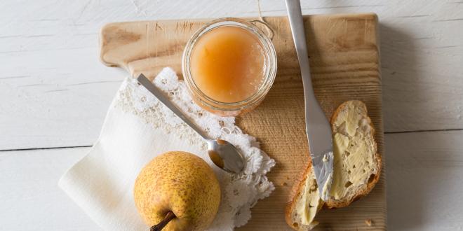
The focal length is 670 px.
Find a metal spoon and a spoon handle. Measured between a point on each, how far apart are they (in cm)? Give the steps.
Metal spoon: pixel (214, 147), depth ≈ 60.8 cm
Spoon handle: pixel (168, 103), depth ≈ 61.3 cm
Gap across the image ≈ 5.7 cm
Depth gap = 61.3 - 60.8 = 0.5 cm
Total distance = √(gap across the image² + depth gap²) = √(5.7² + 0.5²) = 5.7 cm
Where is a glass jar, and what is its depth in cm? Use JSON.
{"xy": [259, 90], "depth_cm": 57.1}
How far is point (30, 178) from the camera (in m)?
0.643
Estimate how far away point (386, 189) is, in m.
0.640
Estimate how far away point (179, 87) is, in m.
0.619
